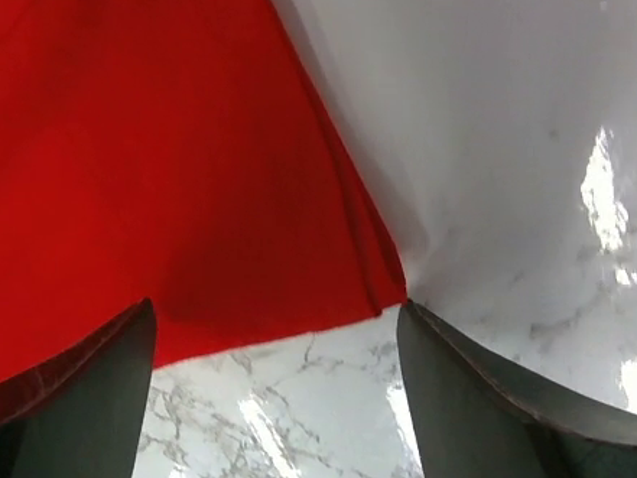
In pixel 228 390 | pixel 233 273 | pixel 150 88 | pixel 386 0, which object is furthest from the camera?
pixel 228 390

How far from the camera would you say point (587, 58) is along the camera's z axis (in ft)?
0.371

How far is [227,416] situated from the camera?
19.3cm

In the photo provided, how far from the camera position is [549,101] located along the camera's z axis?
119 mm

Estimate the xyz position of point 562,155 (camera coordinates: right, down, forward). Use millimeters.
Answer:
(52, -18, 123)

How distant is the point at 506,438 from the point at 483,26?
0.079m

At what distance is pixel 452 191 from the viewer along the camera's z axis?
133mm

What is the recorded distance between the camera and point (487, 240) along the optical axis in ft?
0.450

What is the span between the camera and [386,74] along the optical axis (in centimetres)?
12.4

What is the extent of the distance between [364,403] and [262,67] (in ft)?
0.340

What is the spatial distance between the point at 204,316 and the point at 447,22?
0.342 feet

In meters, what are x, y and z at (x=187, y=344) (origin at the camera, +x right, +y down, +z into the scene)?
(-0.042, 0.033, 0.177)

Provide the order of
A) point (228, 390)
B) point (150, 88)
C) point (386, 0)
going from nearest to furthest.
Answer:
point (386, 0) < point (150, 88) < point (228, 390)

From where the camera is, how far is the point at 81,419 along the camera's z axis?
0.301ft

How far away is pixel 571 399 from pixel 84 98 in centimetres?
12.9

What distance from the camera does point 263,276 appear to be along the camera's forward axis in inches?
6.18

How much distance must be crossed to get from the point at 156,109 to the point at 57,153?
1.42 inches

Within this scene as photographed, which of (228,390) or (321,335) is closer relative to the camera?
(321,335)

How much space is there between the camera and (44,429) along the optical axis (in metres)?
0.077

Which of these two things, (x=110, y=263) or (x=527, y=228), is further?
(x=110, y=263)

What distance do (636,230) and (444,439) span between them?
0.063 m

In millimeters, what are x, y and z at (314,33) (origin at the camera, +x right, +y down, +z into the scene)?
(-1, -45, 124)
